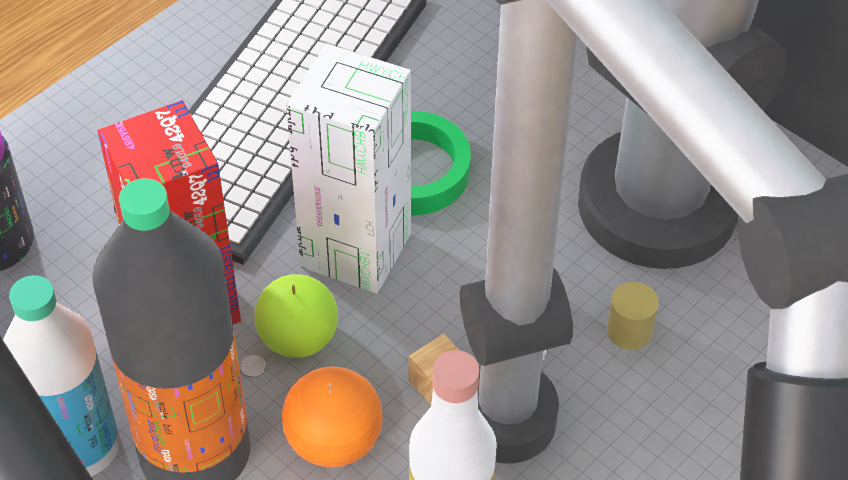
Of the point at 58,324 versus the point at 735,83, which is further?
the point at 58,324

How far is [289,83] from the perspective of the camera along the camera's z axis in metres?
1.49

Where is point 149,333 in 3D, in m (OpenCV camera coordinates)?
(-0.182, 0.062, 1.065)

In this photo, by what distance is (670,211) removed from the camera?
1.36 m

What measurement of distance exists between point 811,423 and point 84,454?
2.011ft

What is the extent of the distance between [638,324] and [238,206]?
362mm

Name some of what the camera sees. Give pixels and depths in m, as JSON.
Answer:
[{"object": "cylinder", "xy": [632, 315], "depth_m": 1.297}, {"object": "coin", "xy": [253, 366], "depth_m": 1.313}]

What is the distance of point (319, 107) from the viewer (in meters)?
1.22

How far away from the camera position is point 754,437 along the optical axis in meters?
0.84

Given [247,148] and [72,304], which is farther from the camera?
[247,148]

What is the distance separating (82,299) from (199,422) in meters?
0.25

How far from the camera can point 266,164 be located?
1.43 meters

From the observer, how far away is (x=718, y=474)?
1256 millimetres

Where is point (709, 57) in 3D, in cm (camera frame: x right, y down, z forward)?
(15.2, -9.7, 85.5)

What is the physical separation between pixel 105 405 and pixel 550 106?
452 millimetres

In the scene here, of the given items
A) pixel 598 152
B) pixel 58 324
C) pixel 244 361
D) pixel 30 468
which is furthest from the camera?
pixel 598 152

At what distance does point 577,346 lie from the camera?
52.34 inches

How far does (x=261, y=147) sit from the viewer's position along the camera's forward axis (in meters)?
1.44
